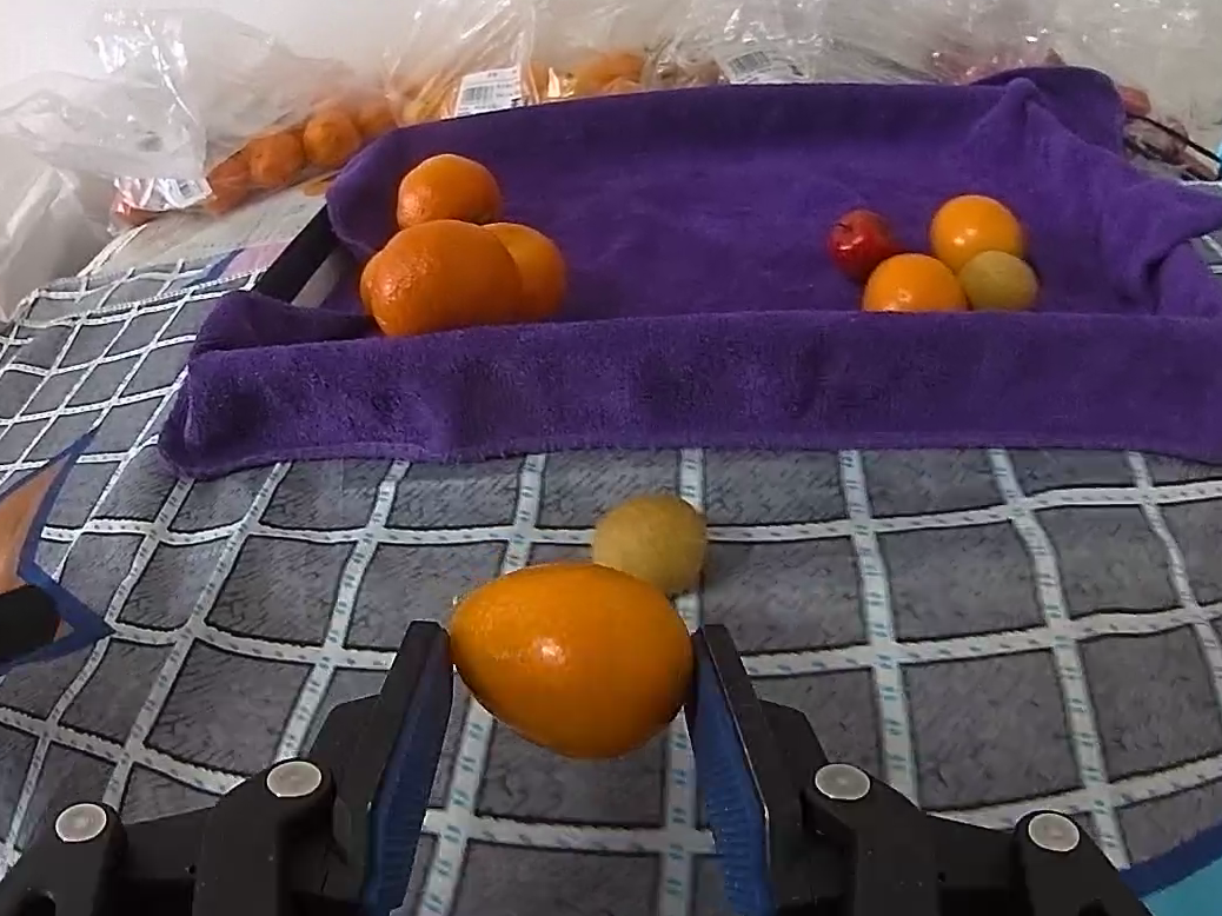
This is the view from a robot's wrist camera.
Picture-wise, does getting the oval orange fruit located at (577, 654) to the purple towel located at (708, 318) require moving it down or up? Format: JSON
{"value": "up"}
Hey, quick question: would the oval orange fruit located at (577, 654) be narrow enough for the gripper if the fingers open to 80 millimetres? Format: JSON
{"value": true}
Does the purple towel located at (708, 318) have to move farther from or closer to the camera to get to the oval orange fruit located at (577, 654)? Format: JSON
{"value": "closer"}
